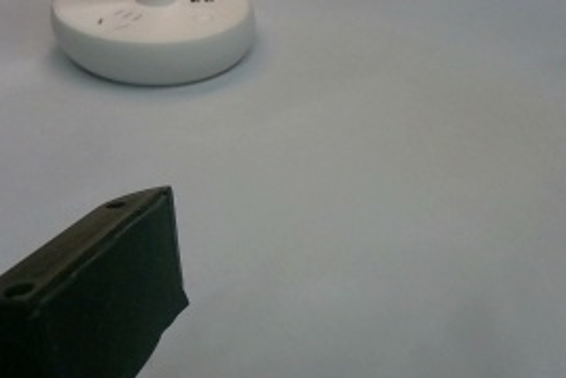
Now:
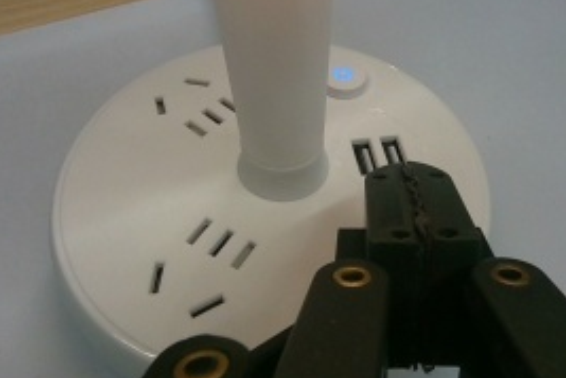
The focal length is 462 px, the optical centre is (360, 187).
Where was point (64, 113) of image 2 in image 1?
[45, 10]
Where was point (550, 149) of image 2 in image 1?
[307, 24]
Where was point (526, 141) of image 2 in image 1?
[295, 21]
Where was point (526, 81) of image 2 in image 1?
[303, 3]
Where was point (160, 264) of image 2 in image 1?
[101, 19]
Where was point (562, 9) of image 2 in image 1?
out of view
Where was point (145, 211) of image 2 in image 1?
[94, 7]
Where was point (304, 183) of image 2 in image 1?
out of view
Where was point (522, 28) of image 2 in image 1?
out of view
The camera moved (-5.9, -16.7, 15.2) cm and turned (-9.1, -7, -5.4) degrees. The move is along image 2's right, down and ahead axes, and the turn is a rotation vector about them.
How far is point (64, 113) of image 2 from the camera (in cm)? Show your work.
Same point in image 1: (45, 10)
Lens distortion: small
Without the rotation = (45, 10) rotated by (9.1, 7, 5.4) degrees = (122, -91)
Parallax in y = -91 - 113 = -204 px
Pixels from centre = -91 - 187 = -278 px
Depth = (focal length × move down - pixels from centre × move ahead) / parallax = (462 × (-16.7) - (-278) × 15.2) / (-204) = (-7715.4 - (-4225.6)) / (-204) = -3489.8 / (-204) = 17.1 cm
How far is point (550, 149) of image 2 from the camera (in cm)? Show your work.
Same point in image 1: (307, 24)
Lens distortion: small
Without the rotation = (307, 24) rotated by (9.1, 7, 5.4) degrees = (382, -65)
Parallax in y = -65 - 149 = -214 px
Pixels from centre = -65 - 187 = -252 px
Depth = (focal length × move down - pixels from centre × move ahead) / parallax = (462 × (-16.7) - (-252) × 15.2) / (-214) = (-7715.4 - (-3830.4)) / (-214) = -3885 / (-214) = 18.2 cm
